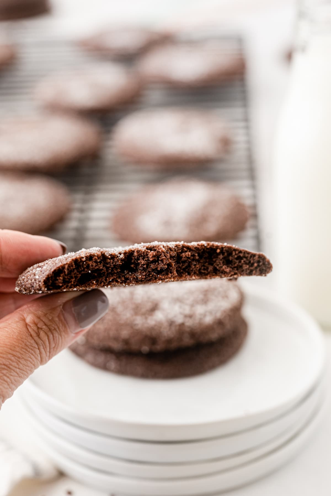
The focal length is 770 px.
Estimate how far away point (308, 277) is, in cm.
49.3
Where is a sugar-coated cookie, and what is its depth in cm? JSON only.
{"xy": [167, 358], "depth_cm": 41.9}
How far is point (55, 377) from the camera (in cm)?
41.2
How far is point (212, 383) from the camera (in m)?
0.414
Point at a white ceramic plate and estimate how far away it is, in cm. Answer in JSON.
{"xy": [166, 469], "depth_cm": 35.8}
